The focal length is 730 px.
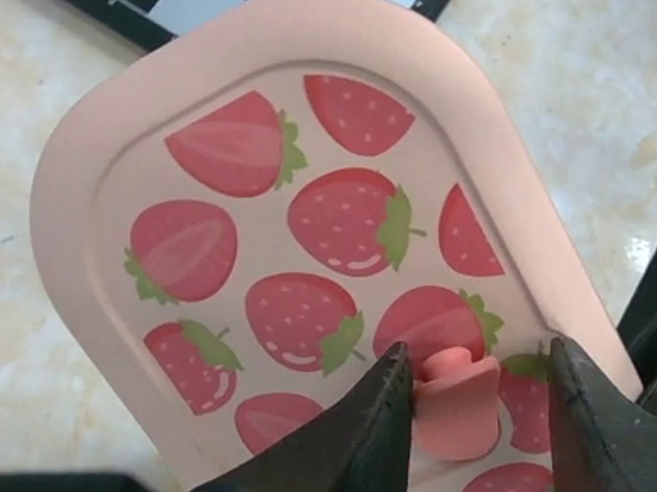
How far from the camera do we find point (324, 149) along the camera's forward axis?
0.438 feet

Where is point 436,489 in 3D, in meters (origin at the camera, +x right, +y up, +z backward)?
(0.022, -0.051, -0.151)

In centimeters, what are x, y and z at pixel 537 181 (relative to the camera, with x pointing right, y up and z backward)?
(3.9, 1.2, -13.2)

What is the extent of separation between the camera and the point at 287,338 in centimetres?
14.7

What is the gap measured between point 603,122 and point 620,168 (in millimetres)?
30

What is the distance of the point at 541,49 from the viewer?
0.424m

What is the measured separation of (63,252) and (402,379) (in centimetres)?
6.6

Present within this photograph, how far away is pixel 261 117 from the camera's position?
13.3 cm

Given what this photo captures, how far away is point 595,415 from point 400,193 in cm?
5.5

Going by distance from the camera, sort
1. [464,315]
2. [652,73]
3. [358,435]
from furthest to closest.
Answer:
1. [652,73]
2. [464,315]
3. [358,435]

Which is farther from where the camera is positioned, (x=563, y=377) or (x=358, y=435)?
(x=563, y=377)

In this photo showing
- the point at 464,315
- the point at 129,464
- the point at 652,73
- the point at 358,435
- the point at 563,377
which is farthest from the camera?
the point at 652,73

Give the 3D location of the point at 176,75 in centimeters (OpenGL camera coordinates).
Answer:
(-2.5, 2.9, -13.3)

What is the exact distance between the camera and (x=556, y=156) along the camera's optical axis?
0.411 meters

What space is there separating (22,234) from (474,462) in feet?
1.023

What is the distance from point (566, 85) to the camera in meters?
0.420

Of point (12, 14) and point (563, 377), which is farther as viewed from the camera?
point (12, 14)

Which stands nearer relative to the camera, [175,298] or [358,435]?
[358,435]

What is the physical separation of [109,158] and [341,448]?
2.90 inches

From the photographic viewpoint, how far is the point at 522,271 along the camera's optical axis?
5.29 inches

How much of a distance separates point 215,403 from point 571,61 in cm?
34.8

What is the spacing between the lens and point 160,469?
1.237 feet

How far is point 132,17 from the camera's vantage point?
15.80 inches
